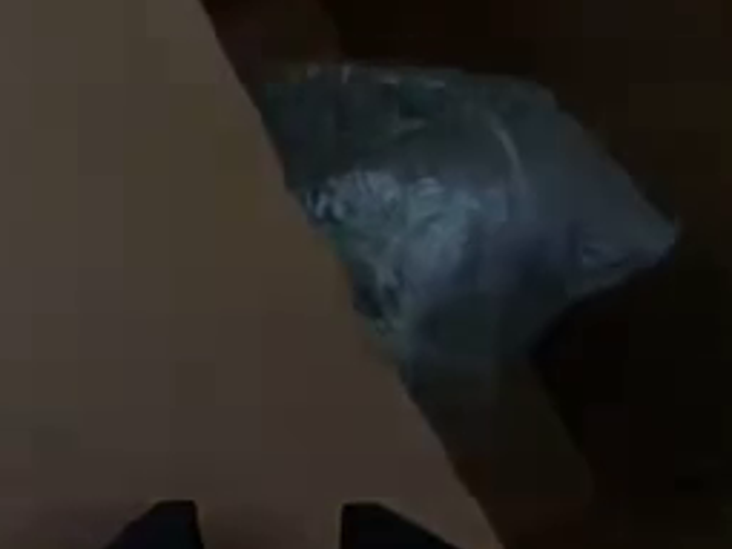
the point at [251, 464] camera distance (cm): 11
the point at [165, 168] minus the point at [162, 510] depth (cm): 3
sensor-to-point at [208, 446] distance (cm): 11
camera depth of the point at [87, 438] (cm): 11
range the point at [208, 446] to the point at [30, 513] (cm): 2
